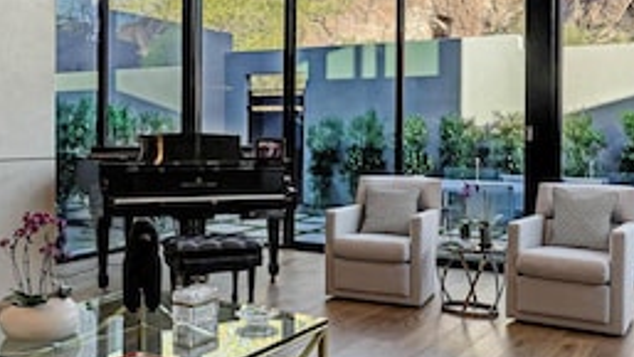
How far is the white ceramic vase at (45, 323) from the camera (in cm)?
275.0
